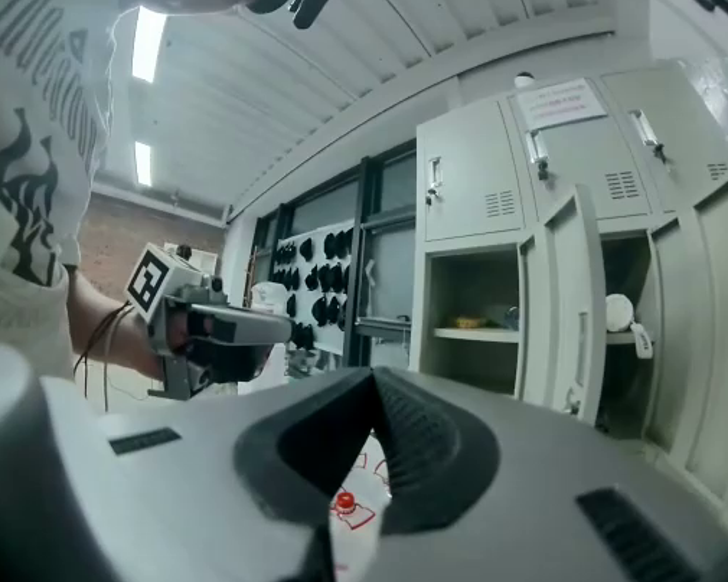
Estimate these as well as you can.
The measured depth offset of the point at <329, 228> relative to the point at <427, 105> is one hundred three centimetres.
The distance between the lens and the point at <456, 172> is fifty-two centimetres.
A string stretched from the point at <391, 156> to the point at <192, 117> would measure two hundred seventeen centimetres.
